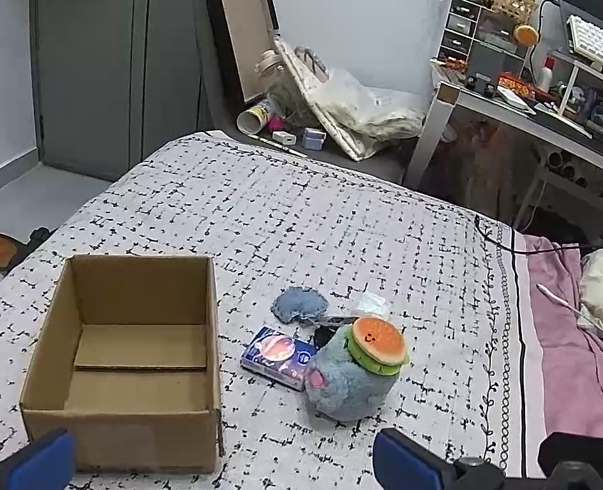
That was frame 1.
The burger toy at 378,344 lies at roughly 412 mm from the camera.
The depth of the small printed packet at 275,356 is 475 mm.
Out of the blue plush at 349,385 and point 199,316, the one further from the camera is point 199,316.
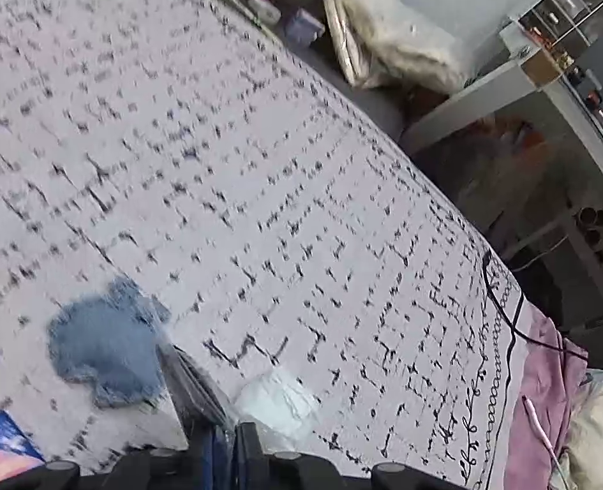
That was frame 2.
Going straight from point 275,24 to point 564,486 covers 725 mm.
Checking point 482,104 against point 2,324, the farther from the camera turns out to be point 482,104.
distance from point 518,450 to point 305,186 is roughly 342 mm
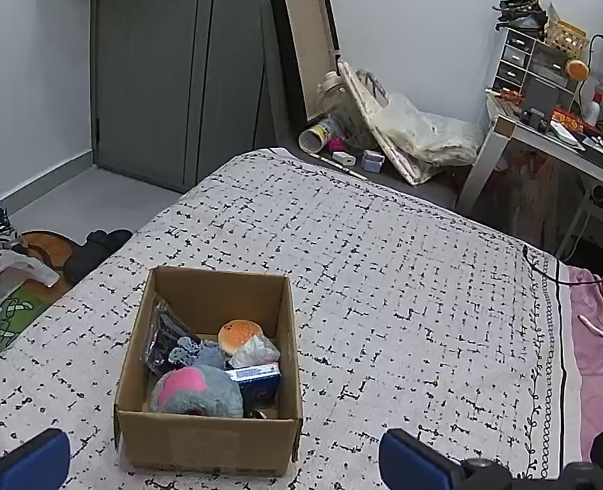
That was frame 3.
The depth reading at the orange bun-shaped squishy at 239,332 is 513 mm.
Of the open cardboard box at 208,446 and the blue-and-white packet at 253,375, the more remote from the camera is the blue-and-white packet.
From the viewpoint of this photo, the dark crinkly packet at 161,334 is 468 mm away.
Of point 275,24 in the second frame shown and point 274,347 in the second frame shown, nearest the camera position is point 274,347 in the second frame shown.
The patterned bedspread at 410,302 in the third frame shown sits 665 mm from the camera.
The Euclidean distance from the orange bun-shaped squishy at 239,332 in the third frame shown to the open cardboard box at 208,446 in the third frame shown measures 165 mm.
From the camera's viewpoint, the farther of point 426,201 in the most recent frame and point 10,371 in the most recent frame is point 426,201 in the most recent frame.
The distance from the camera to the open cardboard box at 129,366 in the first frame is 448 mm.
